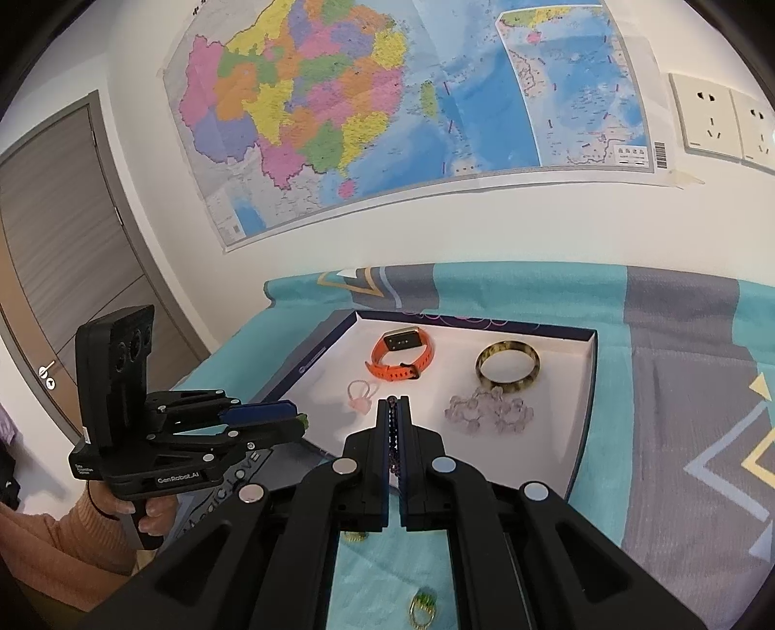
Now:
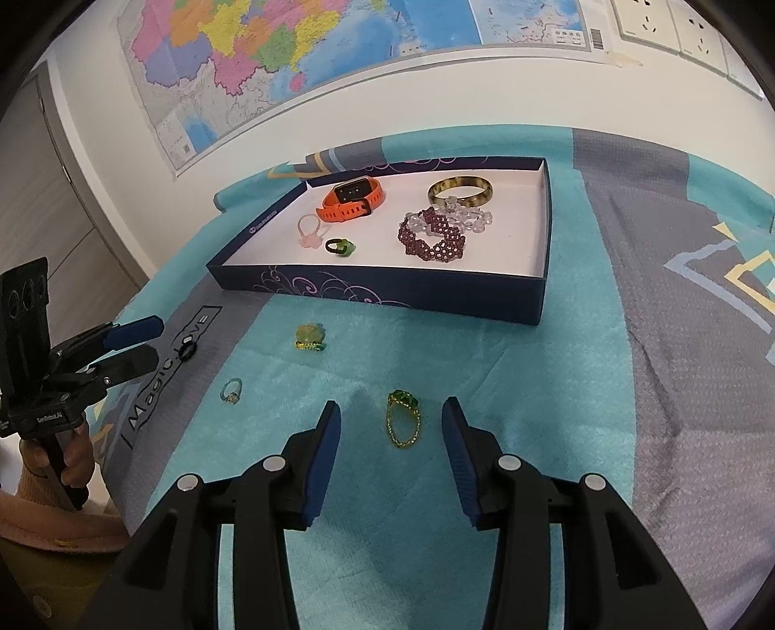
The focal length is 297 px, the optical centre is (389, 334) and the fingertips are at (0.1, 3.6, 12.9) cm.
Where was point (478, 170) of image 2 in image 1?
[528, 336]
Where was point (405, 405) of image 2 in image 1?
[424, 608]
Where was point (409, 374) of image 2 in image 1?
[434, 577]
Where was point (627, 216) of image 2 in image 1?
[664, 397]
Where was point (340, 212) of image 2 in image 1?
[389, 374]
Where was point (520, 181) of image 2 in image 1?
[569, 350]
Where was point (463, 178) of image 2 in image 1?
[512, 342]
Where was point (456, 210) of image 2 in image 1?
[500, 399]
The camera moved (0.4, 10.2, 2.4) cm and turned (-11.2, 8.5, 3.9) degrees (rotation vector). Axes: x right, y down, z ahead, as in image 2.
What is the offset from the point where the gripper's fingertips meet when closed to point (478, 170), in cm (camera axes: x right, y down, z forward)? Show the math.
Same point in image 1: (528, 336)
Lens distortion: too large to triangulate
Depth by eye ≈ 25.2 cm
Right of the camera ≈ 8.8 cm
Down from the camera ≈ -16.2 cm
Offset = (right, down, depth) - fingertips = (8.8, -16.2, 25.2) - (0.1, 3.6, 12.9) = (8.7, -19.8, 12.3) cm
Between the fingers? no
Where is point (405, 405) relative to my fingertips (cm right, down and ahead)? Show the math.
Same point in image 1: (424, 608)
Lens distortion: too large to triangulate
Depth by eye ≈ 13.4 cm
Right of the camera = (x - centre x) * depth / focal length = (405 - 389) * 13.4 / 297 = 0.7 cm
Down from the camera = (y - centre y) * depth / focal length = (405 - 334) * 13.4 / 297 = 3.2 cm
Offset = (right, down, depth) - fingertips = (0.7, 3.2, 13.4) - (0.1, 3.6, 12.9) = (0.6, -0.4, 0.5) cm
Between the fingers? maybe
